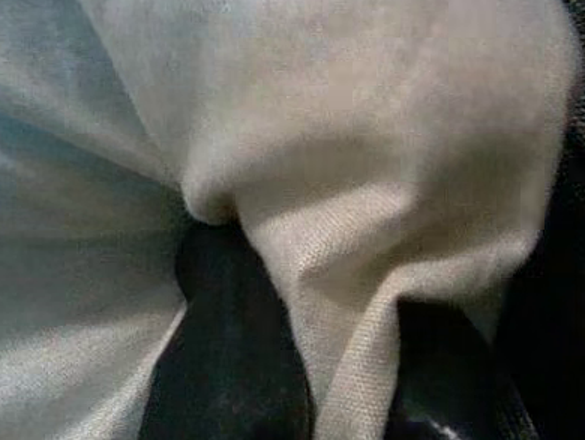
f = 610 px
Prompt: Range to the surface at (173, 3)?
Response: I'd estimate 6 centimeters.

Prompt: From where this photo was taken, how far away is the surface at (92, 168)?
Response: The camera is 8 centimeters from the surface at (92, 168).

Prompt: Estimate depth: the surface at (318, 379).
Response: Looks like 6 centimeters.

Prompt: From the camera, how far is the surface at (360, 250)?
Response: About 6 centimeters.

